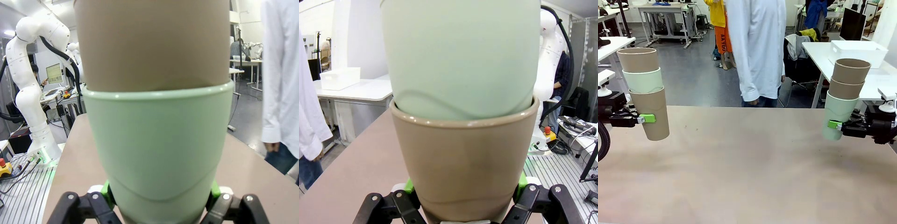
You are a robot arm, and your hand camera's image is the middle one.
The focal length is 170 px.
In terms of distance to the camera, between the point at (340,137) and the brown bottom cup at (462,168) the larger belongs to the point at (340,137).
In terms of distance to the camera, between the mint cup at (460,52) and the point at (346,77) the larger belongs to the point at (346,77).
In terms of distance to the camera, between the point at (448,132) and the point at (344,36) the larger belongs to the point at (344,36).
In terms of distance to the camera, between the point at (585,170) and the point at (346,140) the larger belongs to the point at (346,140).
